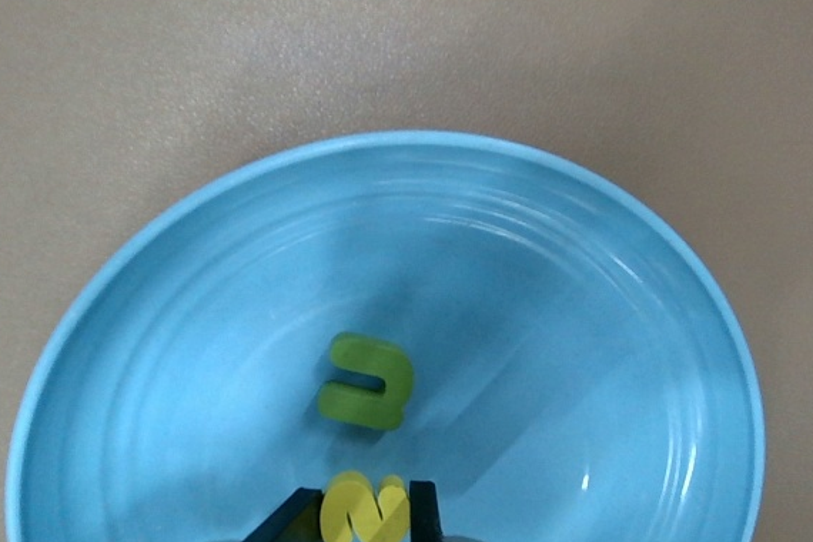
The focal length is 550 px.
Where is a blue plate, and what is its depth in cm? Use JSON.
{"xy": [147, 327], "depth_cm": 13.8}
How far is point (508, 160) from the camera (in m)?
0.13
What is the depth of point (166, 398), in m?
0.15
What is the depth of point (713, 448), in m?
0.16
